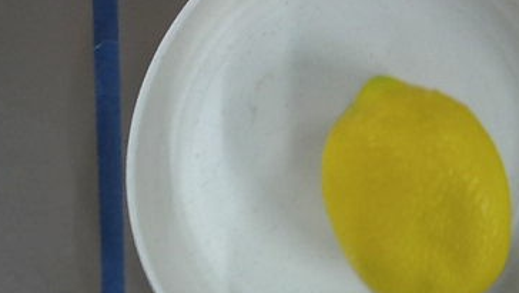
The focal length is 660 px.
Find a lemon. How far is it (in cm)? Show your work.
Pixel: (415, 200)
Endpoints: (339, 119), (496, 277)
Span in pixels = √((496 - 339)² + (277 - 119)²) = 223 px
Actual span ≈ 7.4 cm
Distance = focal length × actual span / span in pixels = 660 × 7.4 / 223 = 21.9 cm
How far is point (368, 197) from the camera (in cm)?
22.8
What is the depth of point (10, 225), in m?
0.27
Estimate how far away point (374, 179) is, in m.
0.23
